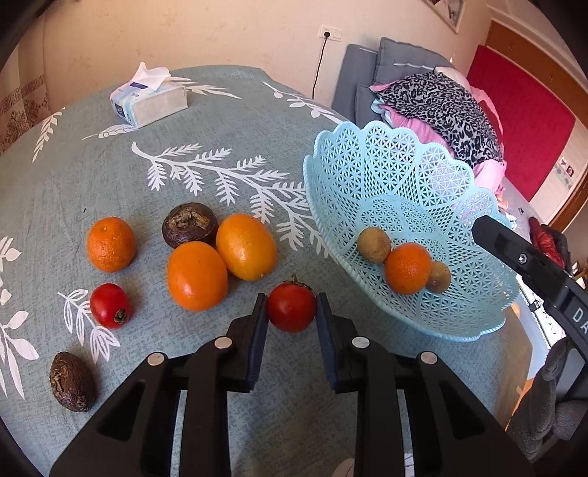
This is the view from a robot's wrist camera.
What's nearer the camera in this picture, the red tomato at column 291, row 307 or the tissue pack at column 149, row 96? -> red tomato
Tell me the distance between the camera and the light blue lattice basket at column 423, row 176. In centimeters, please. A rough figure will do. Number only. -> 22
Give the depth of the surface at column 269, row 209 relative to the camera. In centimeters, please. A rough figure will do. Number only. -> 19
